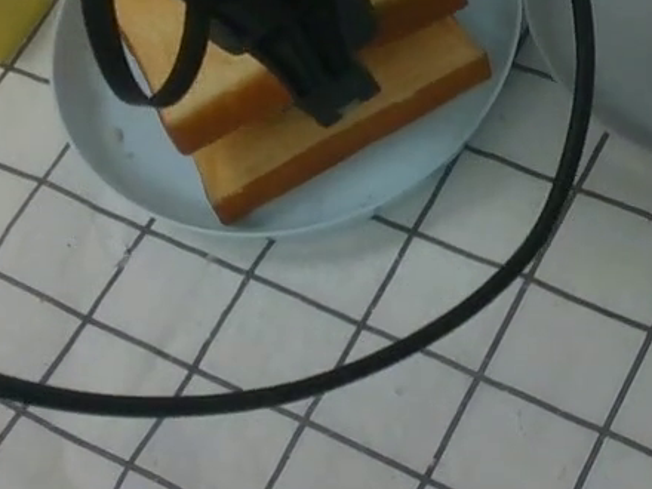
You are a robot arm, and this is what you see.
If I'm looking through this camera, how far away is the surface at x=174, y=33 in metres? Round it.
about 0.50 m
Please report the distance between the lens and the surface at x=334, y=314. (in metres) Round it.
about 0.49 m
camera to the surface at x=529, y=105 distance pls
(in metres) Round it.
about 0.51 m
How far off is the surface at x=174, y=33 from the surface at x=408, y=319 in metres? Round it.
about 0.13 m
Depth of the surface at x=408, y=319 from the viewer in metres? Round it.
about 0.48 m
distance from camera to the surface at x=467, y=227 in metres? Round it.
about 0.49 m
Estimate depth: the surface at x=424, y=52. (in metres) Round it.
about 0.51 m
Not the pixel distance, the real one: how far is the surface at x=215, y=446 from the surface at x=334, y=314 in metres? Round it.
about 0.06 m
